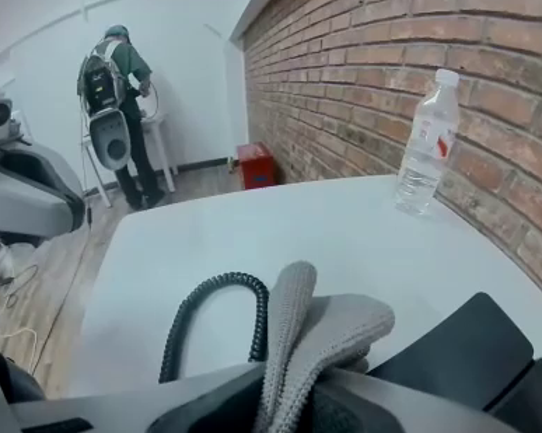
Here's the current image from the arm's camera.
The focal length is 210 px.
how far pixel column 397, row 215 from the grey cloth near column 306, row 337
31.3 centimetres

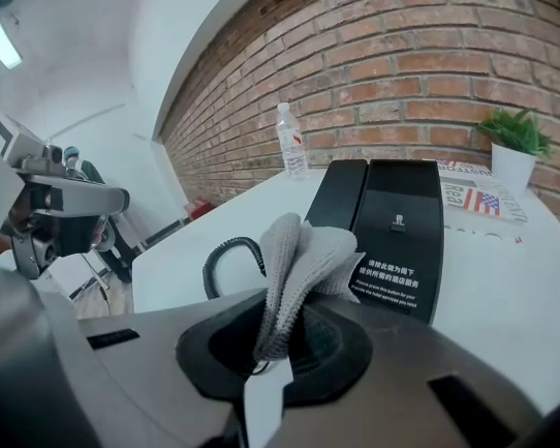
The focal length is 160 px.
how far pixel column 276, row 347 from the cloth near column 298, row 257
5.9 centimetres

